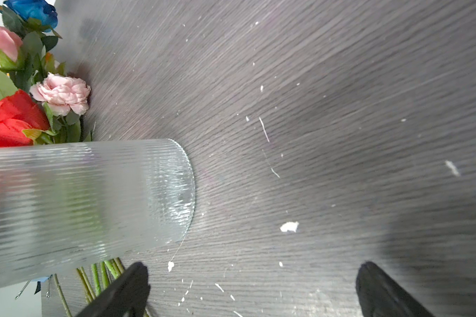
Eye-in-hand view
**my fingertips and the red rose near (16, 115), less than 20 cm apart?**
No

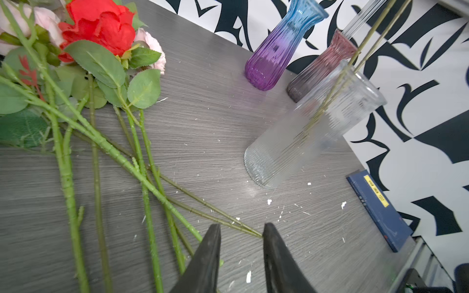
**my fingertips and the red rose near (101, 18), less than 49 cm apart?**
Yes

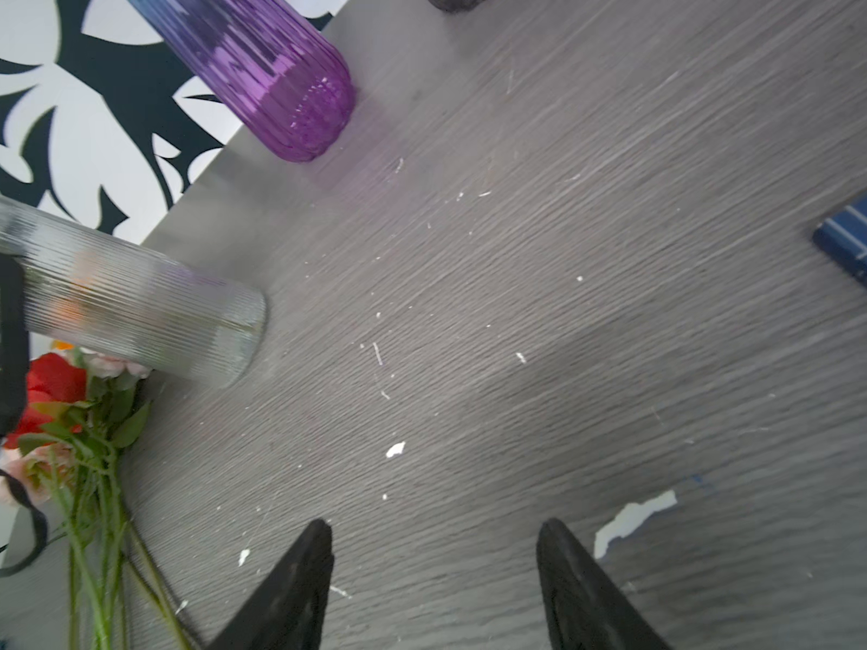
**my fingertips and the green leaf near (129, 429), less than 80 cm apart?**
Yes

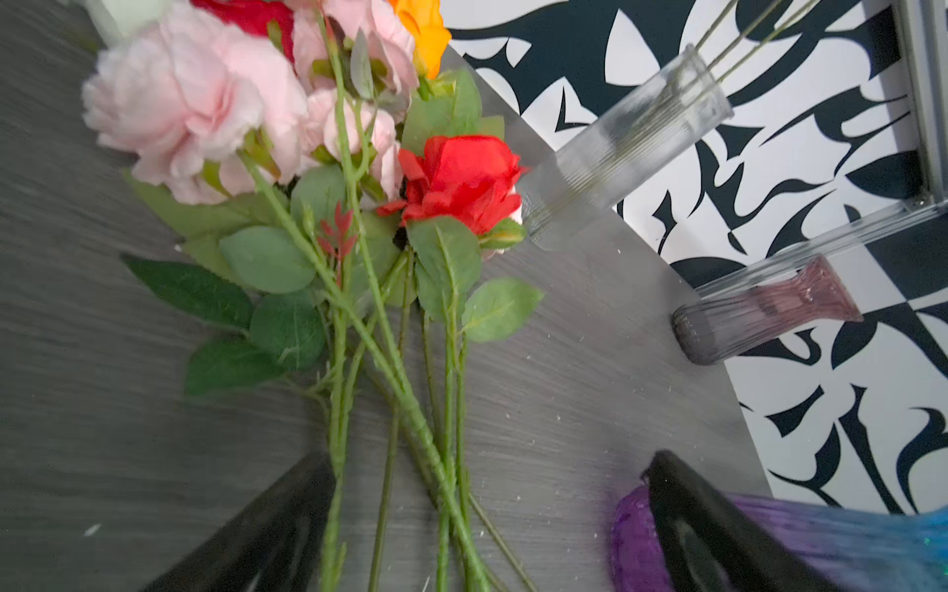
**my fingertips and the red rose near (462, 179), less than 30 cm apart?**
Yes

